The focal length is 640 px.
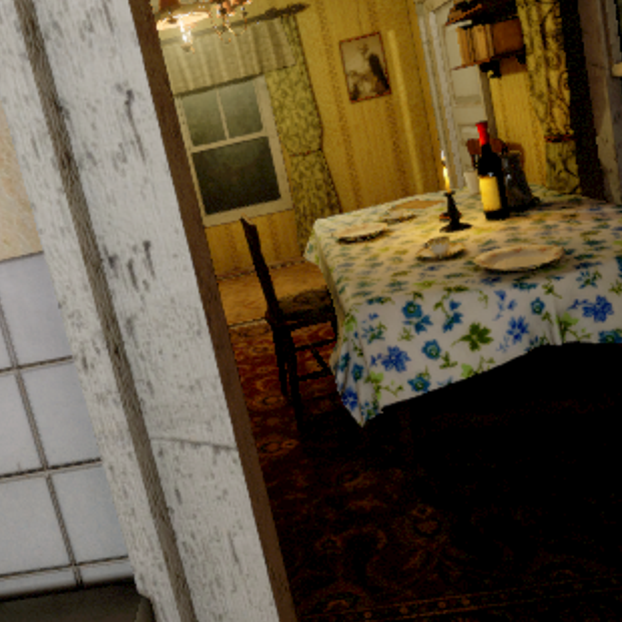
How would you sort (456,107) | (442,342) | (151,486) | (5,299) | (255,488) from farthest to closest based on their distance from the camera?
(456,107) > (442,342) > (255,488) > (151,486) > (5,299)

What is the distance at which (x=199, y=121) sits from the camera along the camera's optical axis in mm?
6632

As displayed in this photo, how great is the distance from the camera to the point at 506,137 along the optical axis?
4579mm

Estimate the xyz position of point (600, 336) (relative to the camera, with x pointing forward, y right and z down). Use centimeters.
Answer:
(230, 93, 6)

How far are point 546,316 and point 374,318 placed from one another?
55cm

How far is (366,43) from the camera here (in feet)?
21.0

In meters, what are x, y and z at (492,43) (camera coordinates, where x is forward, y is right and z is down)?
(3.69, 1.02, -1.55)

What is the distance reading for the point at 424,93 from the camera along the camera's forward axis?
6.54 m

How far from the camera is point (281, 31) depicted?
6.17 m

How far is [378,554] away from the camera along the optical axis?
2.47 m

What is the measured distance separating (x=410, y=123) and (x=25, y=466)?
6.23m

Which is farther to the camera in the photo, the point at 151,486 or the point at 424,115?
the point at 424,115

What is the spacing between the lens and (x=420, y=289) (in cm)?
239

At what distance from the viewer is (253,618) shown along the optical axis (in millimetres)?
1185

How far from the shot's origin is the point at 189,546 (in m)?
1.14

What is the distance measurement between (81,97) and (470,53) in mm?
3713

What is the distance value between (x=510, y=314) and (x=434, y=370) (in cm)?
31

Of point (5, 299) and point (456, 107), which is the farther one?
point (456, 107)

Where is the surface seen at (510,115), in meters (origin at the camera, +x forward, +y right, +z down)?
(4.40, 1.30, -1.33)

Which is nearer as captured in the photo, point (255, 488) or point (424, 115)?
point (255, 488)

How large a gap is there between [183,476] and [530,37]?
10.3 feet

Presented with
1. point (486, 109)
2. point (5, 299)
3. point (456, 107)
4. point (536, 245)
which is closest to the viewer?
point (5, 299)

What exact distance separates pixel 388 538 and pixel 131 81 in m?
2.07
